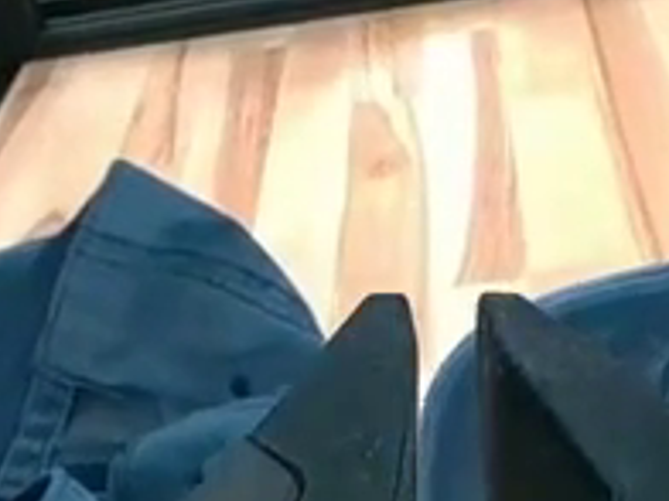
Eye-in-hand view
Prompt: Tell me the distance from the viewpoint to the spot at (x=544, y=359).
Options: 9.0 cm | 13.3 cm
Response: 9.0 cm

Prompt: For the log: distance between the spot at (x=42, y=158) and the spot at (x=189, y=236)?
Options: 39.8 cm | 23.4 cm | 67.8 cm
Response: 23.4 cm

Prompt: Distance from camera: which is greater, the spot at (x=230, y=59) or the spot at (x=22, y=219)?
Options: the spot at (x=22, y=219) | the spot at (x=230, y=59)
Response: the spot at (x=230, y=59)

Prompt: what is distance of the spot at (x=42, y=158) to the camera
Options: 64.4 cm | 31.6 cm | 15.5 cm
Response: 64.4 cm

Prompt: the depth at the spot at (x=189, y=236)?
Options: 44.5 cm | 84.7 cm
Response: 44.5 cm

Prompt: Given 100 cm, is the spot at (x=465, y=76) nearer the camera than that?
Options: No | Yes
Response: Yes

